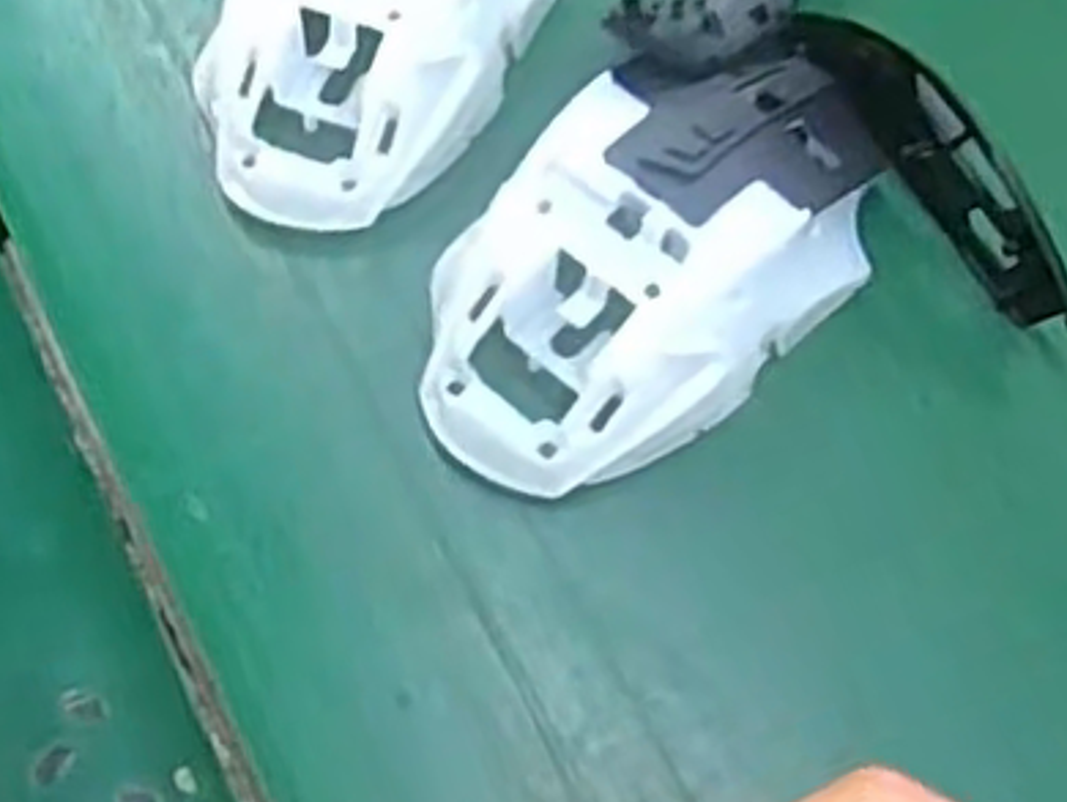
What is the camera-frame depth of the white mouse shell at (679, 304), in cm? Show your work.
Opposite edges: (447, 456), (833, 81)
True size across the view ≈ 11.2 cm
Apparent size = √((833 - 447)² + (456 - 81)²) = 538 px
Focal length ≈ 1600 px
Distance = focal length × true size / apparent size = 1600 × 11.2 / 538 = 33.3 cm
